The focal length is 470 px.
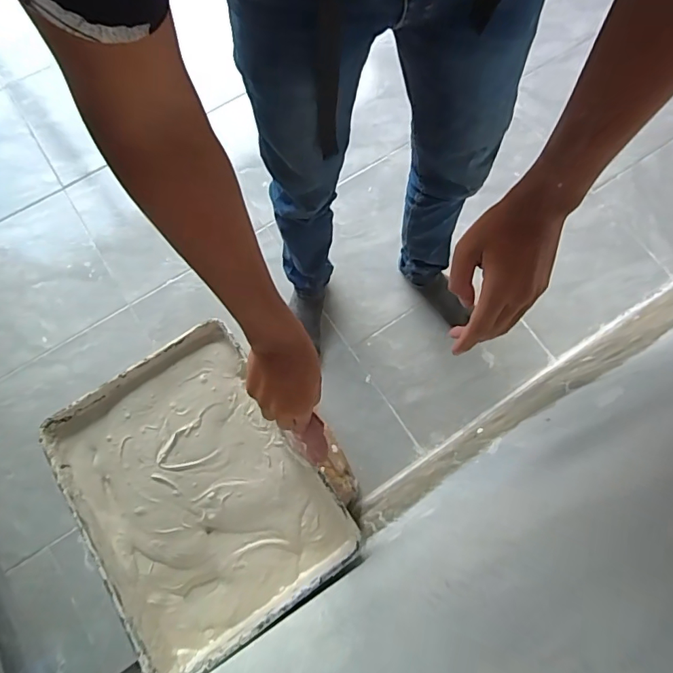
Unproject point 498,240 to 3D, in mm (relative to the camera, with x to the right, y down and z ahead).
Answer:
(135, -80, 395)

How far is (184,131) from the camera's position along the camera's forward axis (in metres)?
0.334

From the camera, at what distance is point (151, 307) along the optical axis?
114.1cm

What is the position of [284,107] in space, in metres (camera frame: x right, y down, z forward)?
(-0.063, -0.273, 0.551)

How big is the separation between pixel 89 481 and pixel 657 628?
612 mm

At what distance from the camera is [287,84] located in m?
0.518

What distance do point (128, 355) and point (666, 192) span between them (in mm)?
1438

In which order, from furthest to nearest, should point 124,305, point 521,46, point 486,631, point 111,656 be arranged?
point 124,305 > point 111,656 > point 521,46 > point 486,631

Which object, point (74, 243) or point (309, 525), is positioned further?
point (74, 243)

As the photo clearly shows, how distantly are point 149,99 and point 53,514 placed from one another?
1.034 m

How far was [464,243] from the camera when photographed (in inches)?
16.38

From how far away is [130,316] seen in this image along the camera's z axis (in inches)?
44.59

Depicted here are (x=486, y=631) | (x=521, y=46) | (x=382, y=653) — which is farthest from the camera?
(x=521, y=46)

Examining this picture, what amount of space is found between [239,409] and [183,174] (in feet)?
1.181

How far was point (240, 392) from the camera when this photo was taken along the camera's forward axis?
2.088ft

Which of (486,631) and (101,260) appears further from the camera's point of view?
(101,260)

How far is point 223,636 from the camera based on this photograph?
579 millimetres

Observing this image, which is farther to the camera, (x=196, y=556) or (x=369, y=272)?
(x=369, y=272)

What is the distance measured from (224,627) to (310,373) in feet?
1.157

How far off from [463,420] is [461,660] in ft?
3.002

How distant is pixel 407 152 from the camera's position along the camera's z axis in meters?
1.270

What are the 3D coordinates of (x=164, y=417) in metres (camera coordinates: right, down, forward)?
(-0.228, 0.107, 0.621)

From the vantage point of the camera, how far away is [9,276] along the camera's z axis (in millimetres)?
1152
